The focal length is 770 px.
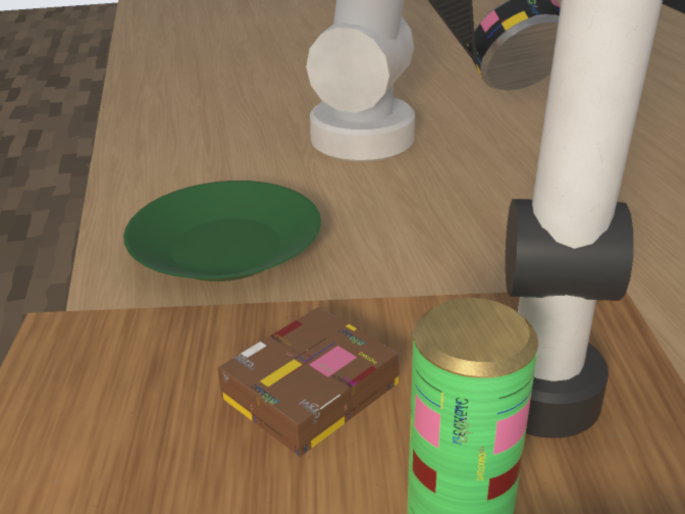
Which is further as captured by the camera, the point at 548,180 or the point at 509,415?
the point at 548,180

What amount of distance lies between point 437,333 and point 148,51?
2.985 feet

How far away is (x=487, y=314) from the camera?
0.339 meters

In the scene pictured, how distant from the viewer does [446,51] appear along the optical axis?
1.085 m

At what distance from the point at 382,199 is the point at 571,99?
37.0 cm

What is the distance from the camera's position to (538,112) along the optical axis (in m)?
0.887

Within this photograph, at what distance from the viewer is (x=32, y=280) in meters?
2.024

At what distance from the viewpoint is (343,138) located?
0.772 metres

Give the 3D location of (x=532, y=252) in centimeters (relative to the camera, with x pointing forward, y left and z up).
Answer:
(40.0, -9.8, 0.2)

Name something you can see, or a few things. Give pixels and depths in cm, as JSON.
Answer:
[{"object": "can", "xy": [517, 43], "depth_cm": 64.1}, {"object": "plate", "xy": [222, 229], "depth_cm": 66.7}, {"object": "box", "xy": [309, 378], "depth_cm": 46.7}]

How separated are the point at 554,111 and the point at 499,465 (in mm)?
166

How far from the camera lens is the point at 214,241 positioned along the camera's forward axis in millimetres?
652

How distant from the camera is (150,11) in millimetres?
1300

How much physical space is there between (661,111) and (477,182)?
0.944ft

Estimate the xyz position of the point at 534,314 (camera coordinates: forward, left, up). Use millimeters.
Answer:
(432, -107, -32)

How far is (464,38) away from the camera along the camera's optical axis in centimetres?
63.4

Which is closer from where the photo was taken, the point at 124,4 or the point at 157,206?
the point at 157,206

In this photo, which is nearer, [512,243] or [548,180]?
[548,180]
